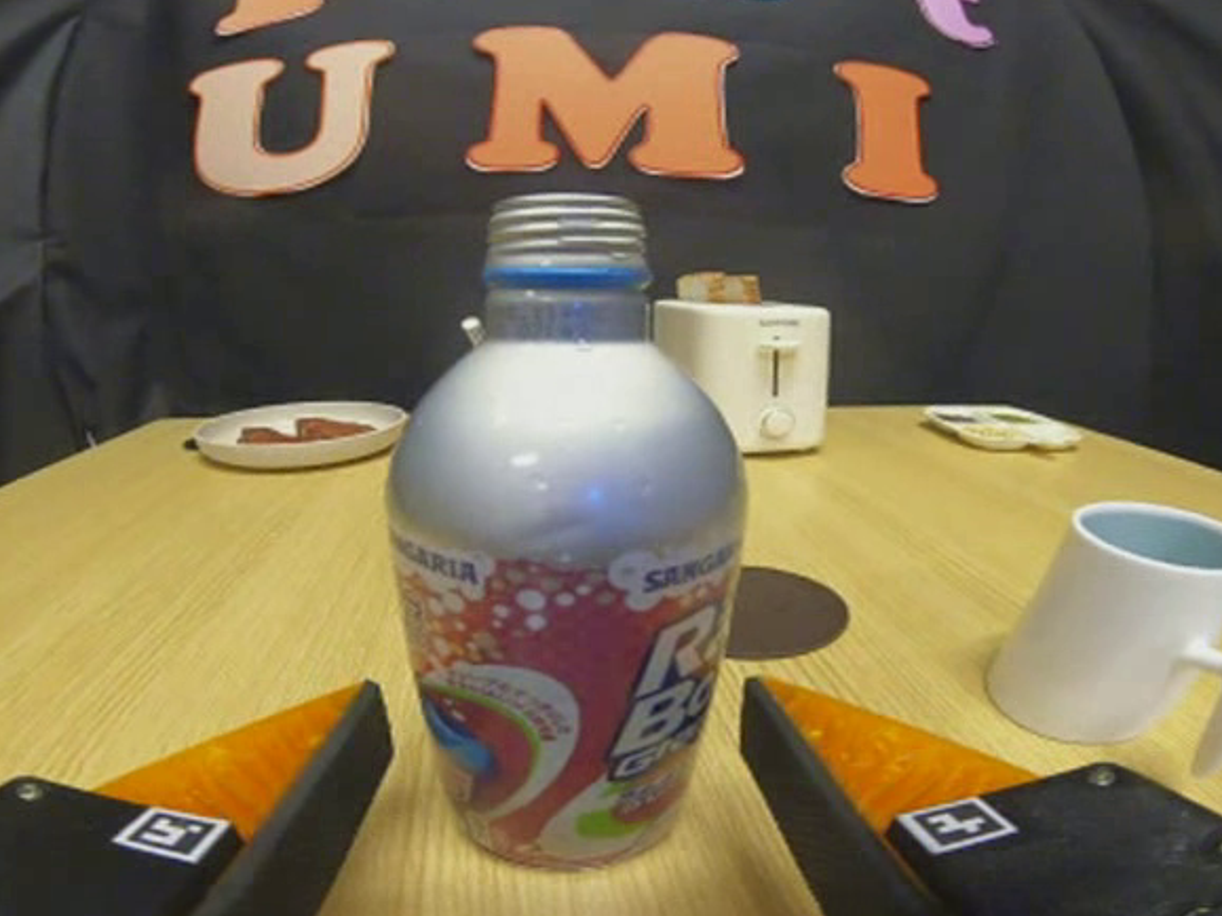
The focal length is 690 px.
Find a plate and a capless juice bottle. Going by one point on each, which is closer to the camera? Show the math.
Plate: at (359, 410), depth ≈ 59.4 cm
Capless juice bottle: at (566, 456), depth ≈ 9.8 cm
Comparison: 9.8 < 59.4
Closer: capless juice bottle
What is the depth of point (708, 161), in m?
0.65
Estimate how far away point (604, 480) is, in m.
0.10
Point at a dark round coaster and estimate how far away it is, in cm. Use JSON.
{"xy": [790, 615], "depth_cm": 24.8}
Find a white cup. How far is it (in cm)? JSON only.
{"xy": [1109, 646], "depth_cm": 13.0}
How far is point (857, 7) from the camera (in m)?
0.57
